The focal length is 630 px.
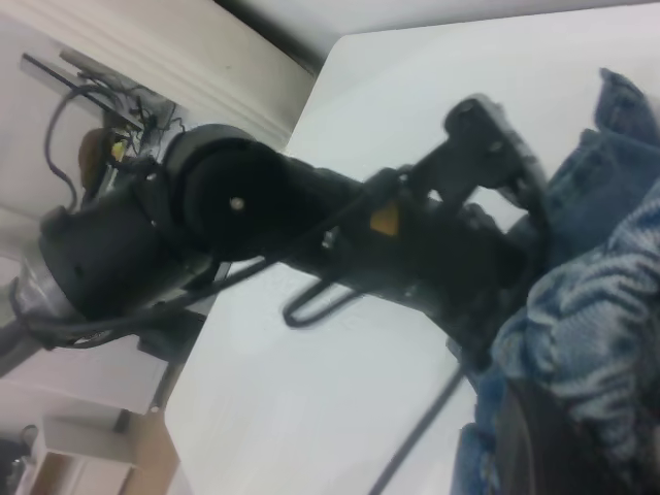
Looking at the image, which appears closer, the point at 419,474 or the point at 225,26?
the point at 419,474

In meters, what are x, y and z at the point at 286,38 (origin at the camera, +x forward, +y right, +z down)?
(0.977, -0.059, -0.332)

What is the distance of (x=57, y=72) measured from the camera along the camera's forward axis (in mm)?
2457

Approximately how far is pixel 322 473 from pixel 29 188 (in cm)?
249.1

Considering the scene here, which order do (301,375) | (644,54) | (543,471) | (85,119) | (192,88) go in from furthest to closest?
1. (85,119)
2. (192,88)
3. (301,375)
4. (644,54)
5. (543,471)

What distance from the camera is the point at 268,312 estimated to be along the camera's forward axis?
29.95 inches

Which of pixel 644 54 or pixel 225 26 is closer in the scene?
pixel 644 54

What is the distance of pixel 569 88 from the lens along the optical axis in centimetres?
49.9

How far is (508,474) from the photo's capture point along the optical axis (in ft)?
0.291

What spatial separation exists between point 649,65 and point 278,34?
642 millimetres

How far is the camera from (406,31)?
2.430ft

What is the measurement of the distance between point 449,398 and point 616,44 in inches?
11.64

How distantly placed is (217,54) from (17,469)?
8.667 ft

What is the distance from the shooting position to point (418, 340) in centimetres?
52.7

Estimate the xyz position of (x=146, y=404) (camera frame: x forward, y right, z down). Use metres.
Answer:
(2.917, -0.819, 0.703)

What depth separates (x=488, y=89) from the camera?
579 millimetres

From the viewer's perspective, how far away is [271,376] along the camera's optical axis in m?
0.699
